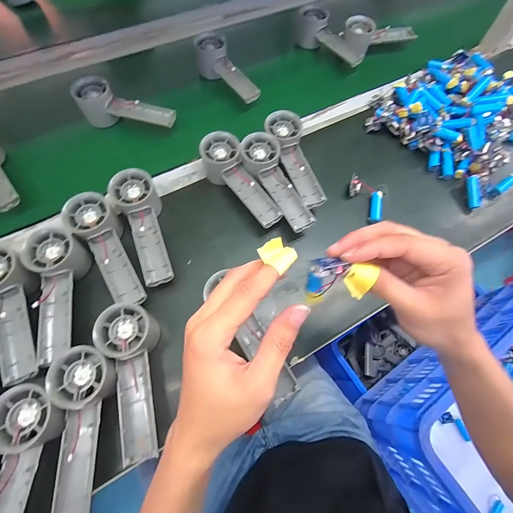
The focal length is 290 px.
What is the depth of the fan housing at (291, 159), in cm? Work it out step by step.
Opposite edges: (275, 111), (322, 204)
Actual size ≈ 15.6 cm
Apparent size = √((322 - 275)² + (204 - 111)²) = 104 px
Distance = focal length · actual size / apparent size = 290 · 15.6 / 104 = 43.5 cm
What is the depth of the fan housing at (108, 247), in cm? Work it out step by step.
Opposite edges: (74, 195), (143, 302)
Actual size ≈ 16.6 cm
Apparent size = √((143 - 74)² + (302 - 195)²) = 127 px
Distance = focal length · actual size / apparent size = 290 · 16.6 / 127 = 37.9 cm
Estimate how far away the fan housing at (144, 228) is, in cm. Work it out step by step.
Opposite edges: (123, 169), (169, 281)
Actual size ≈ 16.7 cm
Apparent size = √((169 - 123)² + (281 - 169)²) = 121 px
Distance = focal length · actual size / apparent size = 290 · 16.7 / 121 = 40.0 cm
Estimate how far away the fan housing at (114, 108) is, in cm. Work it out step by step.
Opposite edges: (72, 84), (170, 127)
Actual size ≈ 17.7 cm
Apparent size = √((170 - 72)² + (127 - 84)²) = 107 px
Distance = focal length · actual size / apparent size = 290 · 17.7 / 107 = 48.0 cm
